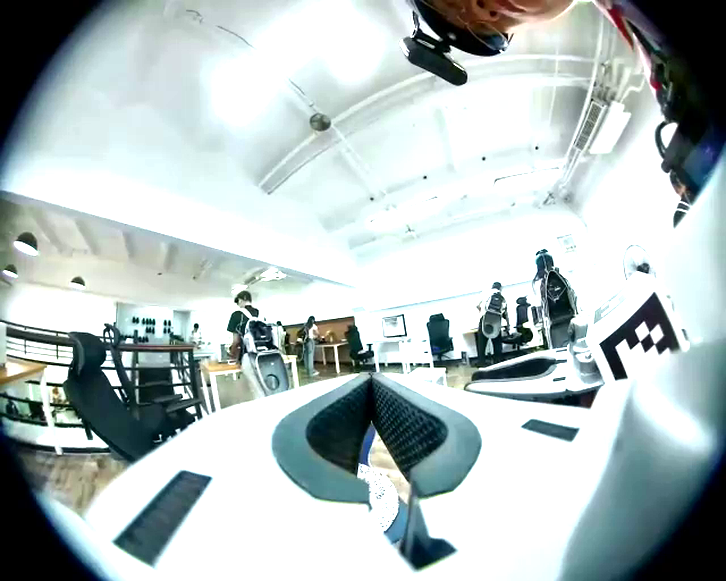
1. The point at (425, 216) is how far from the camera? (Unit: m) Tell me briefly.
Depth: 3.3 m.
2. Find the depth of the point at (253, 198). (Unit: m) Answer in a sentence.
The camera is 2.0 m from the point at (253, 198).
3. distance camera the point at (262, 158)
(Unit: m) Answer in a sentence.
The point at (262, 158) sits about 1.8 m away.
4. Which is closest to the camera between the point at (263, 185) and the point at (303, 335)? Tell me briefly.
The point at (263, 185), by the look of it.
